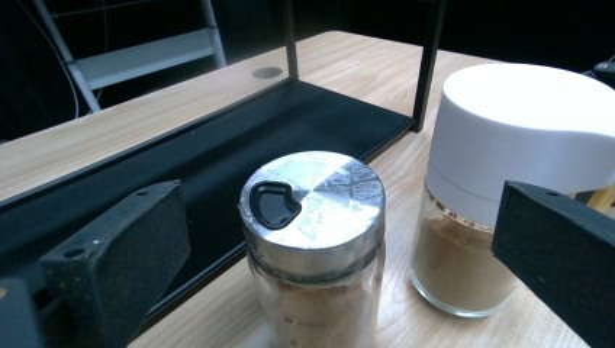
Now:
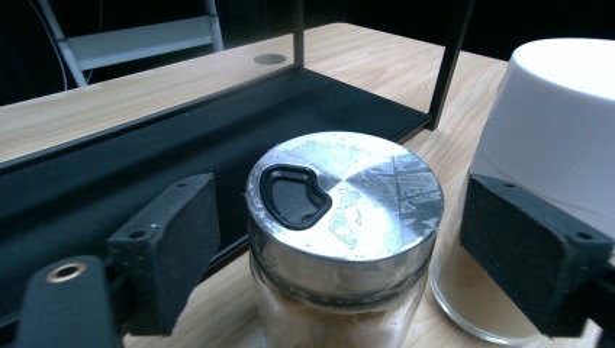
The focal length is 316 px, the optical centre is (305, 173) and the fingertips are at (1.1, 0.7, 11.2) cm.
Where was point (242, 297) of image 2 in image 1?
[249, 290]
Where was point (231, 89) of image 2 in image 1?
[233, 104]
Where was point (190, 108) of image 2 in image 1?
[197, 125]
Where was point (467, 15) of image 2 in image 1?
[436, 30]
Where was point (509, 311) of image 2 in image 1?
[472, 285]
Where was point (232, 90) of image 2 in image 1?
[234, 106]
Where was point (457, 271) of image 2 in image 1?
[426, 257]
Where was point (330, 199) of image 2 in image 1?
[300, 205]
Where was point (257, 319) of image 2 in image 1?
[261, 306]
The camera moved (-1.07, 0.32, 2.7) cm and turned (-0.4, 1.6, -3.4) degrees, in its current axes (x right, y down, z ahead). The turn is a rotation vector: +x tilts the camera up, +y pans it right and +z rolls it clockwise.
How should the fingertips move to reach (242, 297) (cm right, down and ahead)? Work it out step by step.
Same point in image 1: (249, 290)
Lens distortion: small
Corrected for the turn = (249, 290) rotated by (0.4, -1.6, 3.4) degrees = (233, 284)
Parallax in y = 284 − 297 = -13 px
Pixels from centre = 284 − 173 = 111 px
Depth = (focal length × move down − pixels from centre × move ahead) ÷ parallax = (316 × 0.32 − 111 × 2.7) ÷ (-13) = (101.12 − 299.7) ÷ (-13) = -198.58 ÷ (-13) = 15.3 cm
Right of the camera = (x − centre x) × depth ÷ focal length = (242 − 305) × 15.3 ÷ 316 = -3.1 cm
Down from the camera = (y − centre y) × depth ÷ focal length = (297 − 173) × 15.3 ÷ 316 = 6.0 cm
From the fingertips = (right, down, depth) − fingertips = (-3.1, 6.0, 15.3) − (1.1, 0.7, 11.2) = (-4.2, 5.3, 4.1) cm
Is that point where the fingertips would close? no
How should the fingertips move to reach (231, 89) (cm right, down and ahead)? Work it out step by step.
Same point in image 1: (233, 104)
Lens distortion: small
Corrected for the turn = (233, 104) rotated by (0.4, -1.6, 3.4) degrees = (228, 97)
Parallax in y = 97 − 89 = 8 px, too small to triangulate
Estimated depth ≈ 31.1 cm
Right of the camera ≈ -7.4 cm
Down from the camera ≈ -8.4 cm
From the fingertips = (right, down, depth) − fingertips = (-7.4, -8.4, 31.1) − (1.1, 0.7, 11.2) = (-8.5, -9.1, 19.9) cm
Is that point where the fingertips would close? no
